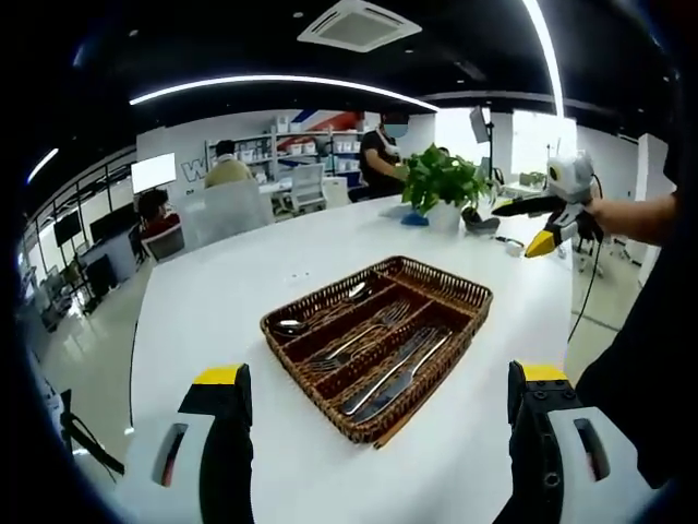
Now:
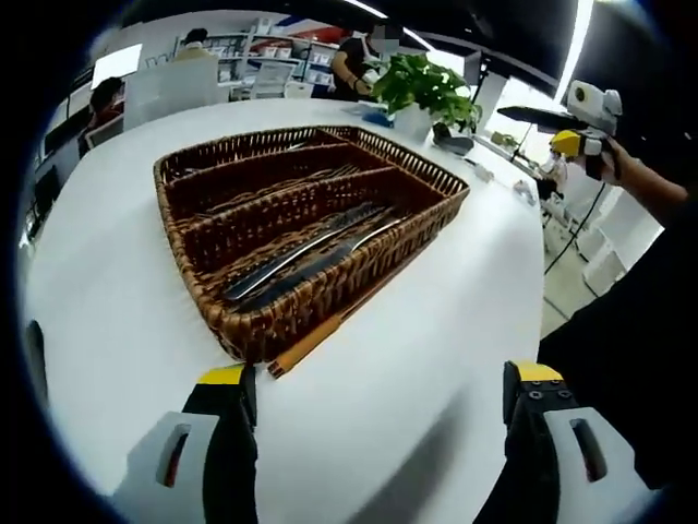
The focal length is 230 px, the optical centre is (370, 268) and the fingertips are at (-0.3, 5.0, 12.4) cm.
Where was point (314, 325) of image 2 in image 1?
[396, 420]
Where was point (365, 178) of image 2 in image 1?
[414, 318]
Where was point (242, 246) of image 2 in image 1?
[346, 381]
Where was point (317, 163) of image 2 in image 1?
[378, 304]
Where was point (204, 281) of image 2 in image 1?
[329, 405]
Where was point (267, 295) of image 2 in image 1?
[369, 409]
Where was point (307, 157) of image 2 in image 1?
[370, 304]
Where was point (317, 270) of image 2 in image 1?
[395, 394]
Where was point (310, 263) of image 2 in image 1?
[389, 386]
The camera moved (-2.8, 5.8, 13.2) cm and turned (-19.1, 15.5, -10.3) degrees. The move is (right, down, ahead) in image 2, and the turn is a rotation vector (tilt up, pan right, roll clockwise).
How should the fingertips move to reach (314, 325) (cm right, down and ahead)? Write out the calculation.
Match in image 1: (396, 420)
Lens distortion: too large to triangulate
Estimated depth: about 14.1 cm
Right of the camera: about -3.6 cm
Down from the camera: about 3.7 cm
From the fingertips = (right, down, depth) - fingertips = (-3.6, 3.7, 14.1) - (-0.3, 5.0, 12.4) = (-3.3, -1.3, 1.7) cm
Is that point where the fingertips would close? no
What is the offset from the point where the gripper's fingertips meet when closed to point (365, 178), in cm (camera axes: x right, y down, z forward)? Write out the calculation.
Match in image 1: (414, 318)
Lens distortion: too large to triangulate
Estimated depth: about 23.9 cm
Right of the camera: about -0.6 cm
Down from the camera: about -9.9 cm
From the fingertips = (right, down, depth) - fingertips = (-0.6, -9.9, 23.9) - (-0.3, 5.0, 12.4) = (-0.3, -14.9, 11.5) cm
Is that point where the fingertips would close? no
